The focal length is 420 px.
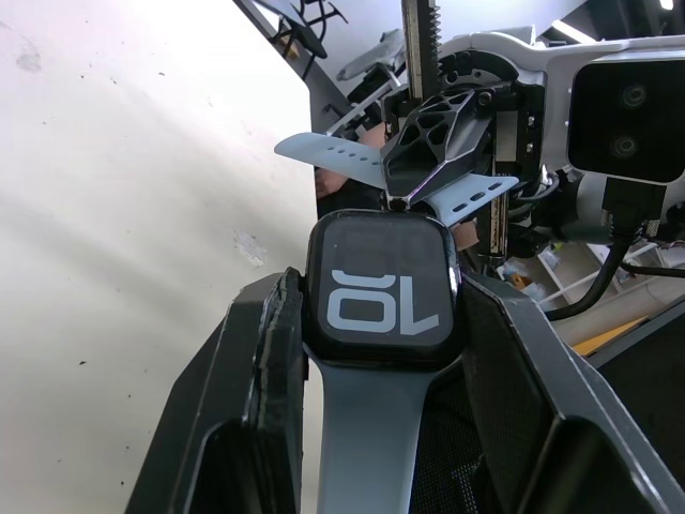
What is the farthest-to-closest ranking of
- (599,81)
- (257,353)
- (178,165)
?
(178,165)
(599,81)
(257,353)

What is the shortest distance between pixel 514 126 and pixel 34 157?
0.193 m

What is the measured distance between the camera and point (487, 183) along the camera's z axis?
12.7cm

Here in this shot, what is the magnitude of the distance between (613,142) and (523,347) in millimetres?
122

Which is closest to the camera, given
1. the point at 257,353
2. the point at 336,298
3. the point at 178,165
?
the point at 257,353

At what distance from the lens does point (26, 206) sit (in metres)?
0.152

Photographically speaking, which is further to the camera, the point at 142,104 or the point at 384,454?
the point at 142,104

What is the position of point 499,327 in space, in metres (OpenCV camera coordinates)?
(0.029, 0.012, 0.071)

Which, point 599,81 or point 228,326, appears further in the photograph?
point 599,81

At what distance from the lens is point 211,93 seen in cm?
34.0

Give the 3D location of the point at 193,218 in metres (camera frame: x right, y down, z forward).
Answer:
(-0.078, -0.021, 0.232)

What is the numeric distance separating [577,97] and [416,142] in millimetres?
69

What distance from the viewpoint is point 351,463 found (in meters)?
0.091

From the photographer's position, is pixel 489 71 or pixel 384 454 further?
pixel 489 71

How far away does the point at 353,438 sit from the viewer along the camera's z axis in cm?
9.0

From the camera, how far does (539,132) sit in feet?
0.540

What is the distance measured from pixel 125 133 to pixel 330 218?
0.576 feet

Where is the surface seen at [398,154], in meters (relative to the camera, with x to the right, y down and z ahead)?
(0.020, -0.031, 0.126)

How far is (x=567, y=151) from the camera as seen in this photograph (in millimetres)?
158

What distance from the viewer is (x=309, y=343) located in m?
0.084

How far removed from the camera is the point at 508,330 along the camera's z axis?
68mm

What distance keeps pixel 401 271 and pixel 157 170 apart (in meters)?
0.184

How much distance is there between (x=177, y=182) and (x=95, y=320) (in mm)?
110
